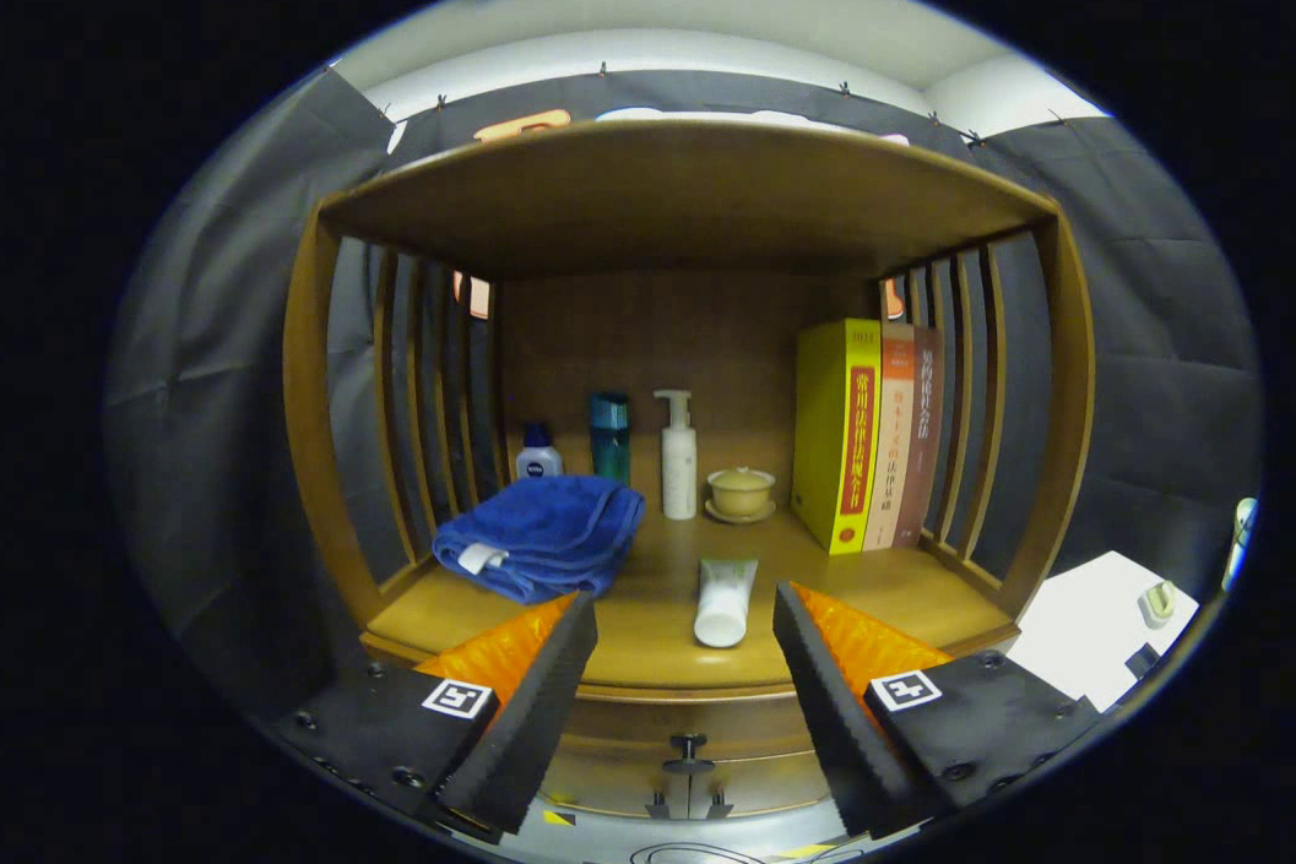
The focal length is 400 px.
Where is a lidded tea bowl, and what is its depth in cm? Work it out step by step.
Pixel: (741, 492)
Edges: (708, 495), (773, 495)
Size in pixels = 773 - 708 = 65 px
Real size ≈ 7.9 cm
Depth = focal length × real size / size in pixels = 400 × 7.9 / 65 = 48.6 cm
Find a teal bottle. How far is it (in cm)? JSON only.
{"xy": [609, 433], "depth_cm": 48.8}
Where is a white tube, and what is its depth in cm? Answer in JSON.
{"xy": [724, 601], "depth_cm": 26.2}
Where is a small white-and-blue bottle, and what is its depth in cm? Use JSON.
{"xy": [536, 457], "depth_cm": 49.0}
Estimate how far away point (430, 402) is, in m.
0.40
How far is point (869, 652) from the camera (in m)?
0.09
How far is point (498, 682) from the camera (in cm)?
7.9
